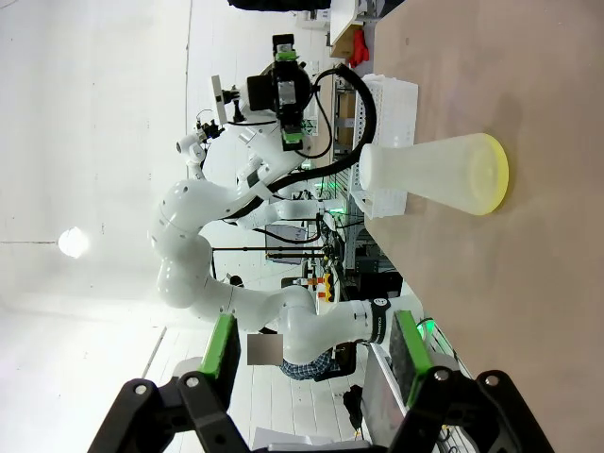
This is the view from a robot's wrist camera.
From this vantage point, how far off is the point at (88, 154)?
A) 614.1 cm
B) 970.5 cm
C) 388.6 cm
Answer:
C) 388.6 cm
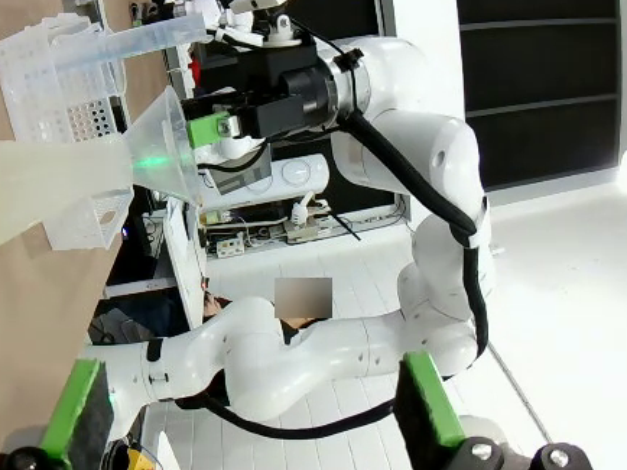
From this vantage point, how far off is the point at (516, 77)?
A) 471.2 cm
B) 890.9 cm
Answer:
A) 471.2 cm
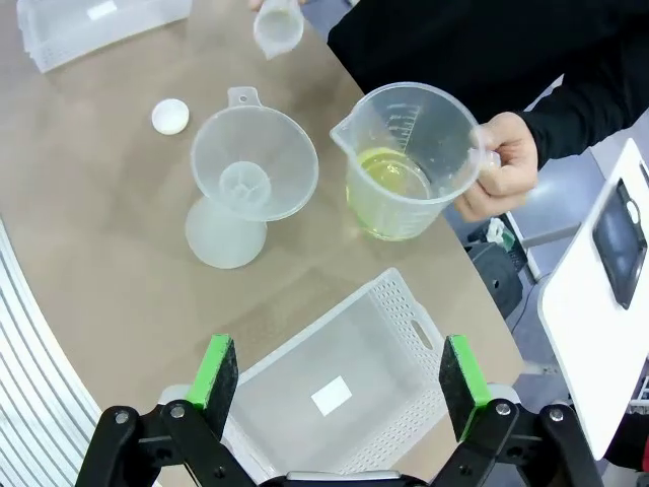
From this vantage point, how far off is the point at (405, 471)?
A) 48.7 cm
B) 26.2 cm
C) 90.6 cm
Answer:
A) 48.7 cm
